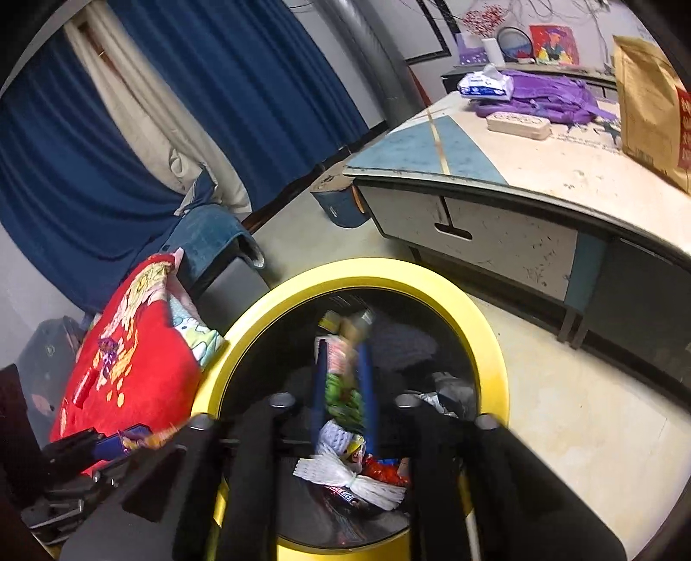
Is it the case that pixel x=532, y=182 lies farther from the camera than pixel x=134, y=176? -> no
Checking: how far is pixel x=360, y=283 from my camera right now? -> about 25.1 cm
Determine the distance from pixel x=417, y=151 to pixel x=532, y=182. -> about 31.8 cm
